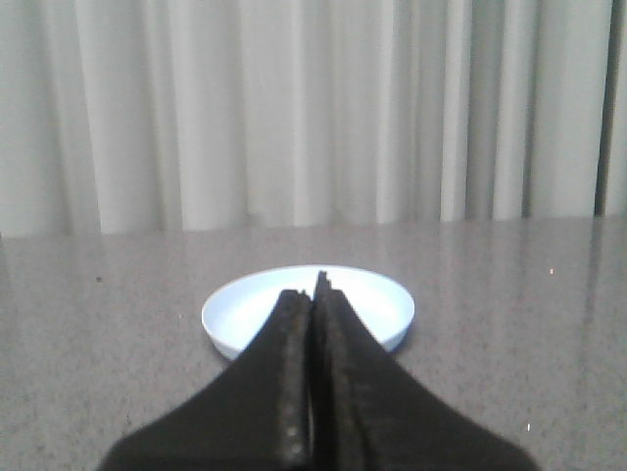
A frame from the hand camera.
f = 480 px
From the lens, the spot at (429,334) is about 0.406 m away.
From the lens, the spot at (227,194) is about 0.770 m away.
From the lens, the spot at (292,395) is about 0.070 m away.
